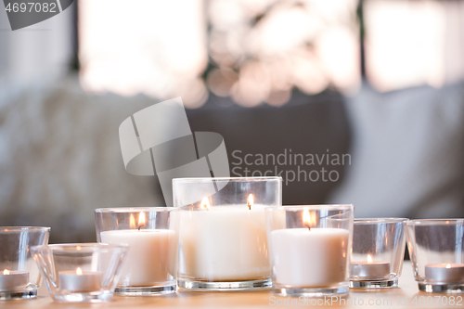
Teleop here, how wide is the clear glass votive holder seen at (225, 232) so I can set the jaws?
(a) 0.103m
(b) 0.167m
(a)
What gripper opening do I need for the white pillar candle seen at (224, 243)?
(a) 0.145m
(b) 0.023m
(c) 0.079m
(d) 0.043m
(c)
